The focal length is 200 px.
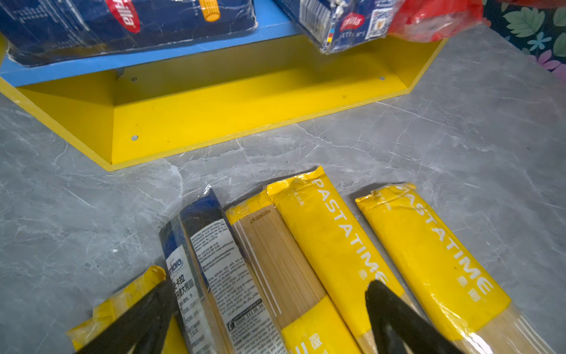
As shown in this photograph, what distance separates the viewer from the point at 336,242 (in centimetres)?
21.4

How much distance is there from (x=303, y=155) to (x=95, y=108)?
0.975 ft

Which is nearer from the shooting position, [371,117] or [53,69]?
[53,69]

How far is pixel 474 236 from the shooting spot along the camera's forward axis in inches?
9.79

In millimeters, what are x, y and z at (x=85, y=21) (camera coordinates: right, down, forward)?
(-130, -103, 138)

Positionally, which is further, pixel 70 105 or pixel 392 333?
pixel 70 105

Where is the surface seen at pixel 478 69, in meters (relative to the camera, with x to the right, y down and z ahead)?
(0.412, -0.204, 0.392)

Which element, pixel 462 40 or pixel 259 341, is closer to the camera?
pixel 259 341

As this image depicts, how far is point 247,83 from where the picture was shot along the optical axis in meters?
0.347

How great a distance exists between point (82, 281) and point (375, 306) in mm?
297

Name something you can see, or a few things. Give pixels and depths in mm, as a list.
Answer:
- white label (223, 263): 191 mm

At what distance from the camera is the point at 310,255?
206mm

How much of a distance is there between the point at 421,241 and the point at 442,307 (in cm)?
5.9

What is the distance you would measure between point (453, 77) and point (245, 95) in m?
0.400

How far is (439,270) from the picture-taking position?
0.204 m

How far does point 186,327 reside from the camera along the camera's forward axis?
18.6 cm

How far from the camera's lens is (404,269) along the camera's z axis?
8.38 inches

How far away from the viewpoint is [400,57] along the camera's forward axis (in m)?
0.347
